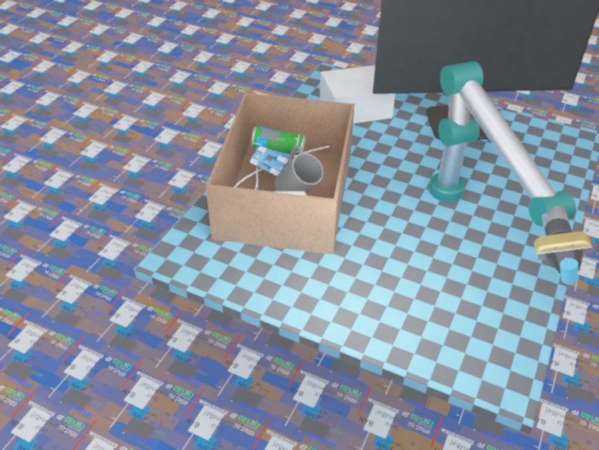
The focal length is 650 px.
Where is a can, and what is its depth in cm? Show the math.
Pixel: (276, 140)
Edge pixels: (251, 136), (303, 146)
Size in the image = sqrt((303 - 251)^2 + (146 - 136)^2) = 53 px
True size: about 13.3 cm
Depth = focal length * true size / size in the image = 650 * 13.3 / 53 = 163.1 cm
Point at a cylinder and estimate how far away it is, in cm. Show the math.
Pixel: (569, 271)
Edge pixels: (568, 258), (570, 283)
Size in the image = sqrt((570 - 568)^2 + (283 - 258)^2) = 25 px
True size: about 5.1 cm
Depth = focal length * true size / size in the image = 650 * 5.1 / 25 = 132.6 cm
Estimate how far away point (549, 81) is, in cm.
188.9
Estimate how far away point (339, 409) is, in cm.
208.0
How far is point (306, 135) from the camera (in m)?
1.830
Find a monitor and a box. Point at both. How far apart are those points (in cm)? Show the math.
Monitor: at (484, 37), depth: about 178.1 cm
Box: at (356, 93), depth: about 191.3 cm
Offset across the image: about 36.0 cm
Depth offset = 191.3 - 178.1 = 13.2 cm
Distance = sqrt(offset across the image^2 + depth offset^2) = sqrt(36.0^2 + 13.2^2) = 38.3 cm
